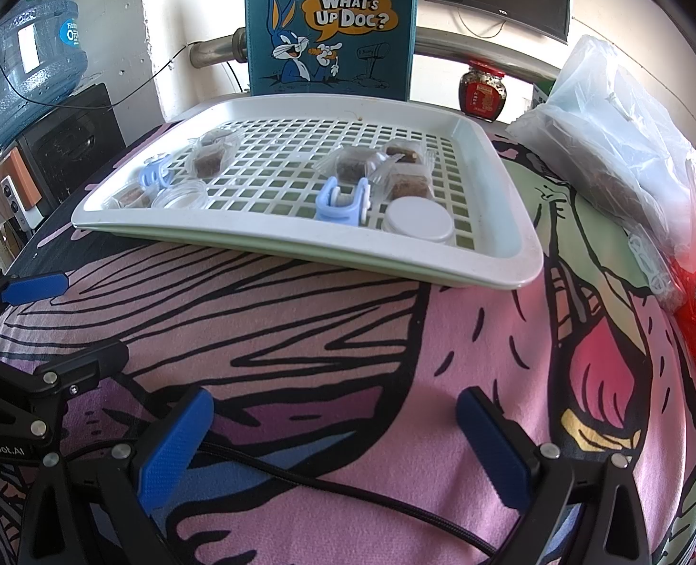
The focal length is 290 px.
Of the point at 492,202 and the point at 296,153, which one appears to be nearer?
the point at 492,202

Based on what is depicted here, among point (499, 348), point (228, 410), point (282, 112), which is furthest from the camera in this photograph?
point (282, 112)

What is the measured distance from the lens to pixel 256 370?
0.12 metres

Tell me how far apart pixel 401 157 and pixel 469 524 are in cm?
20.6

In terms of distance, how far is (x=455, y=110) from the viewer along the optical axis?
0.42 m

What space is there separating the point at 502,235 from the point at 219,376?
0.524 ft

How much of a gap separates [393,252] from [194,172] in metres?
0.17

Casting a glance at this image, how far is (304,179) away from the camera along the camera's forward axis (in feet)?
0.64

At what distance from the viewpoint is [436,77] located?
0.45 meters

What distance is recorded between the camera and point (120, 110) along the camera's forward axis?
1.186ft

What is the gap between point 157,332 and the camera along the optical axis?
0.13 m

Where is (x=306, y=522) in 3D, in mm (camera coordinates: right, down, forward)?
(-14, 84, 77)

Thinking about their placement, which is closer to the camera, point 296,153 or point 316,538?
point 316,538

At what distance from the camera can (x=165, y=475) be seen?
0.06m

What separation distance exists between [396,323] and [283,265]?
2.68 inches

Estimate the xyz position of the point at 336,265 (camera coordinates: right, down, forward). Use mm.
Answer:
(-6, -9, 157)

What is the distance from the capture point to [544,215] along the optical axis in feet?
0.67
